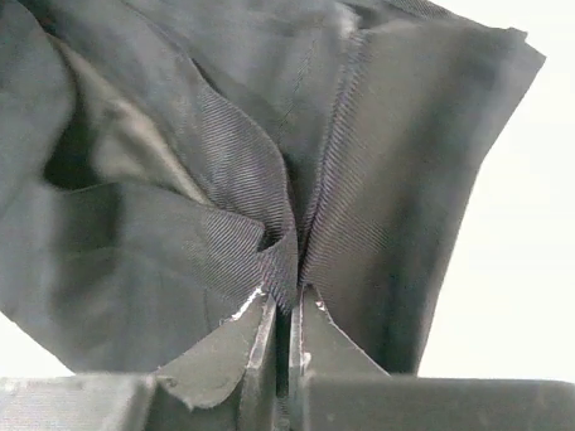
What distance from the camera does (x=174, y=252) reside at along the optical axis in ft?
0.683

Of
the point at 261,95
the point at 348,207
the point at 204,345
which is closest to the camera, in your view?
the point at 204,345

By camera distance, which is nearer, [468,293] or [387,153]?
[387,153]

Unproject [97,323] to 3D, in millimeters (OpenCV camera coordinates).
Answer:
(-85, 49, 223)

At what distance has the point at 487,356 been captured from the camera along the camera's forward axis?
0.215 metres

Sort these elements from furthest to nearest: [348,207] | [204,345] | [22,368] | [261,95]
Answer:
[22,368] → [261,95] → [348,207] → [204,345]

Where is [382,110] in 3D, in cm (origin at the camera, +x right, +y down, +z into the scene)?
(3.2, -3.5, 16.6)

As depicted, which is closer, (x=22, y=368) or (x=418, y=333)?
(x=418, y=333)

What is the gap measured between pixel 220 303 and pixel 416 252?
0.079m

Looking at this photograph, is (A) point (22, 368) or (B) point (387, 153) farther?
(A) point (22, 368)

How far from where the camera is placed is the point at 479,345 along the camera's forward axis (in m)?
0.217

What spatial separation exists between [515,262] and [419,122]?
0.085m

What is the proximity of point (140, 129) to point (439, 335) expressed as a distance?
0.165 metres

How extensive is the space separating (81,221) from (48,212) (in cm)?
1.5

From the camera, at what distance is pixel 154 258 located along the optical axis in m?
0.216

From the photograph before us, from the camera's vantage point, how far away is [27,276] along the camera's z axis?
0.232 meters

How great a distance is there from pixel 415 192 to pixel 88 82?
0.539 feet

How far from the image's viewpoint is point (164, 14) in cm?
23.5

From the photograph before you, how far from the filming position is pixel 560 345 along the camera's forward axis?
0.673 ft

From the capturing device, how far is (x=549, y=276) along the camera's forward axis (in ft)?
0.686

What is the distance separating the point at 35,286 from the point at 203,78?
0.399ft

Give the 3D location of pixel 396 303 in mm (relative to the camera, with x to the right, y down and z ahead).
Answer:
(41, 33, 184)

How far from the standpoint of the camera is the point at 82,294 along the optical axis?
0.737 ft
